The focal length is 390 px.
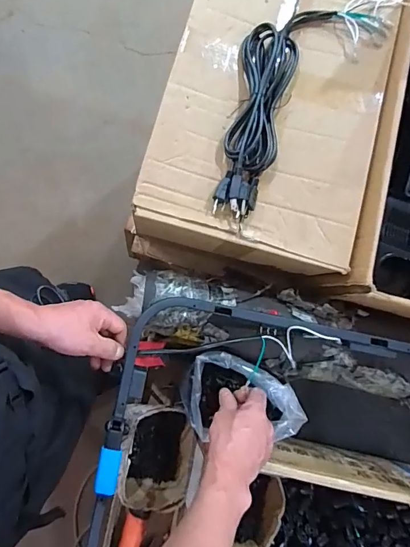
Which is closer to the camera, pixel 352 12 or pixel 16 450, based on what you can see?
pixel 16 450

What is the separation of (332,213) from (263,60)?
0.272 meters

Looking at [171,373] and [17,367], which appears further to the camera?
[171,373]

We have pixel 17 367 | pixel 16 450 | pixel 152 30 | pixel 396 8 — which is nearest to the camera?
pixel 16 450

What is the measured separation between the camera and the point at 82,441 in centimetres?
130.6

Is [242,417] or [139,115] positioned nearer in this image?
[242,417]

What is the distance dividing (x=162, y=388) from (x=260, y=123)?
556 millimetres

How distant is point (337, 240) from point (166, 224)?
0.258 metres

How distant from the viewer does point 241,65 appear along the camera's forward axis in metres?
0.627

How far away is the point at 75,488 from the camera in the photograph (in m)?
1.262

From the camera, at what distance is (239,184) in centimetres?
57.6

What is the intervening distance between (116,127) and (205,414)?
1.241m

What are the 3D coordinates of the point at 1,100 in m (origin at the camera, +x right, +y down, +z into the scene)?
(-0.845, -0.716, 1.457)

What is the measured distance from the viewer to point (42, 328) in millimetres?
504

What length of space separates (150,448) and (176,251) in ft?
1.254

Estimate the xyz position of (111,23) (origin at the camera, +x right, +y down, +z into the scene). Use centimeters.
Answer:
(-40.4, -108.1, 153.5)

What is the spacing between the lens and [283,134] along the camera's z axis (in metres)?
0.633

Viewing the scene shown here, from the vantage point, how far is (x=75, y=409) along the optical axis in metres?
0.676

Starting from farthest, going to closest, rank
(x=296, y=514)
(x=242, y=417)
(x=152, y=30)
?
(x=152, y=30) → (x=296, y=514) → (x=242, y=417)

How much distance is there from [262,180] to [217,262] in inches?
7.54

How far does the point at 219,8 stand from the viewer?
1.998ft

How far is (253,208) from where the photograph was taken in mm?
605

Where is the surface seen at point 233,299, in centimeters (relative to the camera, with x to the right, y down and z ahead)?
(4.1, 3.7, 64.9)
